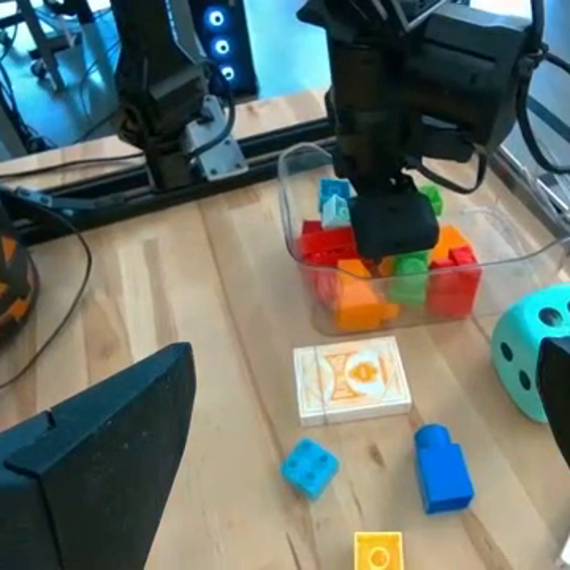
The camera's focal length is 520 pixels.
What depth does the camera see the small yellow plastic block located at (376, 545) at? Roughly 34.5 centimeters.
